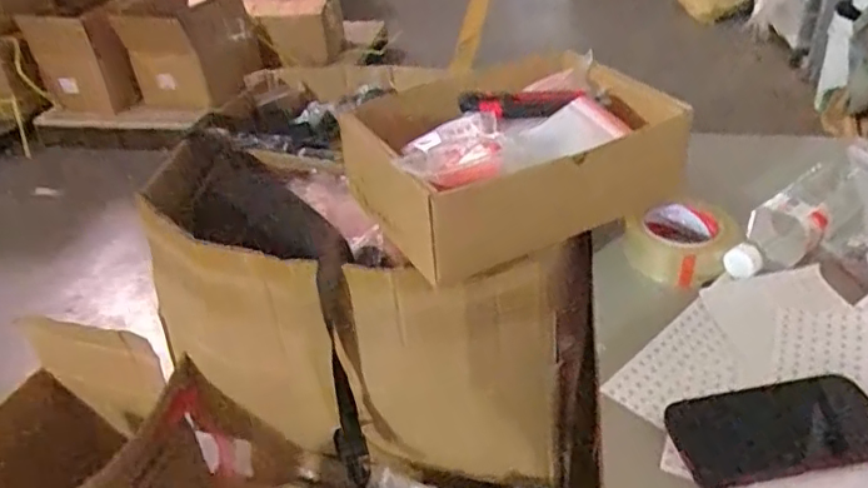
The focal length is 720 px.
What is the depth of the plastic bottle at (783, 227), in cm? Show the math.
Edge pixels: (726, 272), (852, 181)
True span: about 16.7 cm
Span in the image = sqrt((852 - 726)^2 + (272 - 181)^2) = 155 px
Distance = focal length * true span / span in the image = 720 * 16.7 / 155 = 77.6 cm
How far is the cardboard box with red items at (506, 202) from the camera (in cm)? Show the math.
Edge pixels: (365, 211), (688, 104)
True span: about 35.9 cm
Span in the image = sqrt((688 - 365)^2 + (211 - 104)^2) = 340 px
Distance = focal length * true span / span in the image = 720 * 35.9 / 340 = 76.0 cm
